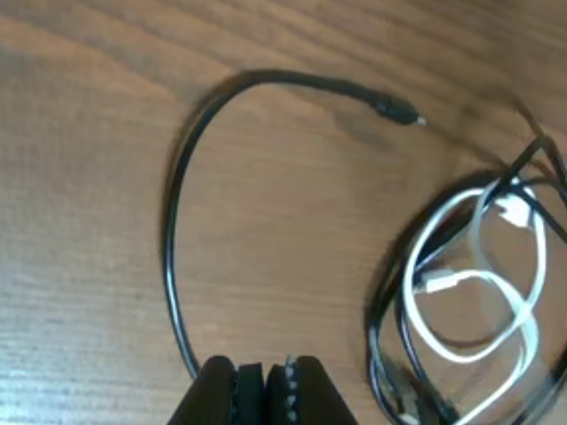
How far from the camera would you say the surface at column 272, row 237 is?

approximately 30 cm

Give me the depth of the surface at column 245, row 302.

approximately 30 cm

What's the distance from my viewpoint to the surface at column 363, row 317?

approximately 33 cm

Please verify whether the lens is less than 10 cm from the surface at column 91, row 61. (yes/no)

no

